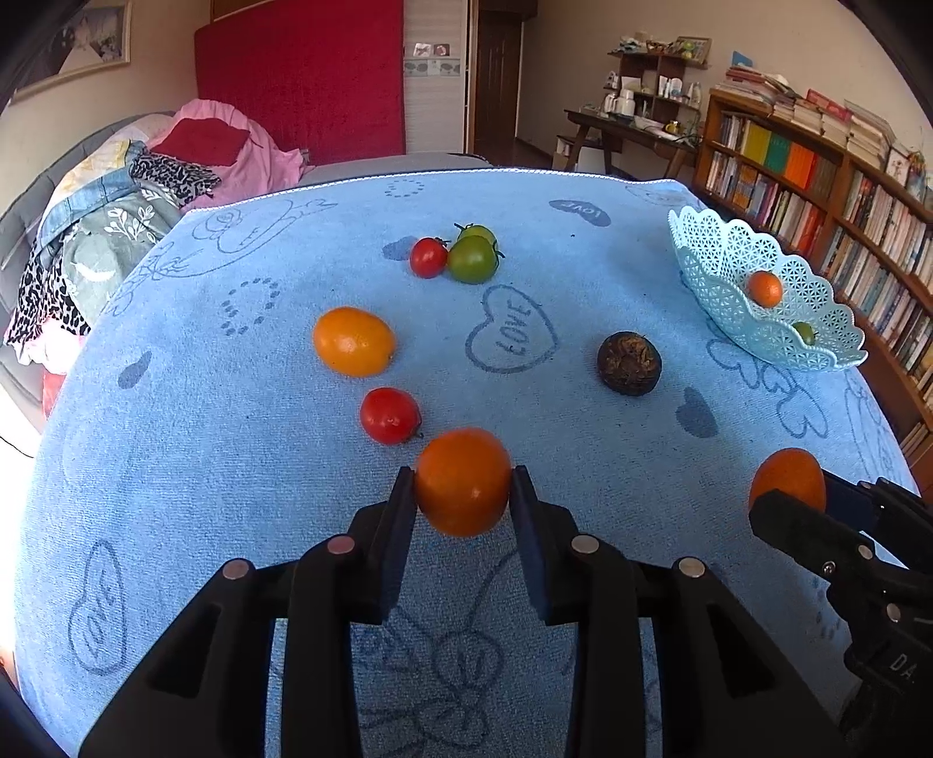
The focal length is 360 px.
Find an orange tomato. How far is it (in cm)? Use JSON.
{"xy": [462, 481], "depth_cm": 10.5}
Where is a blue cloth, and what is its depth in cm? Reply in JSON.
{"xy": [175, 467], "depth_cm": 14.0}
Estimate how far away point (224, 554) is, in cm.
11.8
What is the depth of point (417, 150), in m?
2.689
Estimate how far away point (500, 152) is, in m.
3.541
